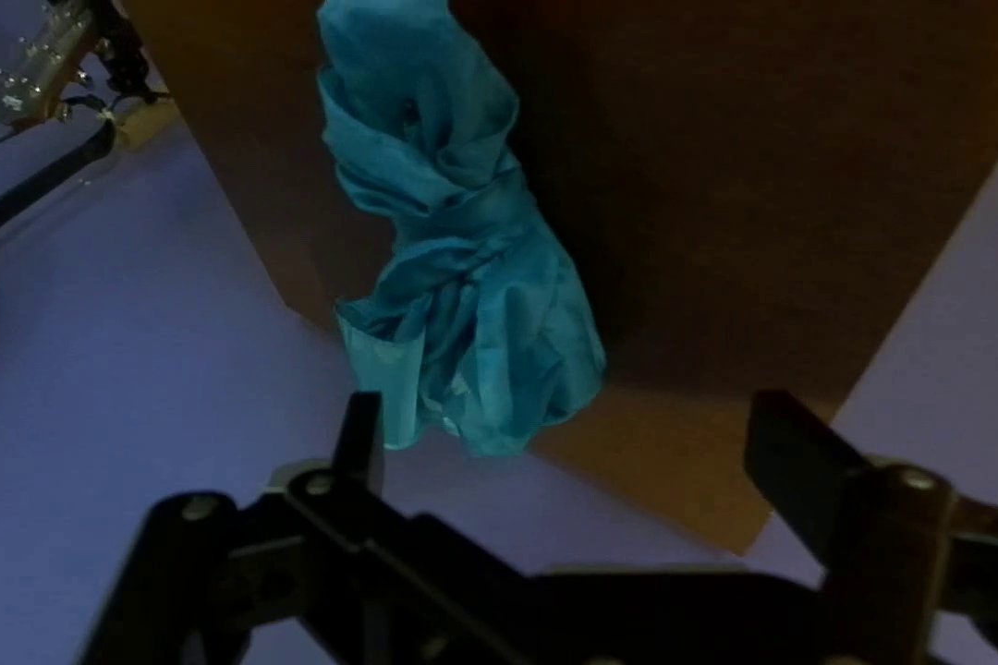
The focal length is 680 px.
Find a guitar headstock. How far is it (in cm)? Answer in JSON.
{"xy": [24, 98], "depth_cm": 63.0}
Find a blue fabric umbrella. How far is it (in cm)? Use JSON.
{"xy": [472, 343], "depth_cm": 23.7}
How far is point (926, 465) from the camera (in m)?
0.413
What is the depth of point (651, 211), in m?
0.225
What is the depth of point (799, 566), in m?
0.378
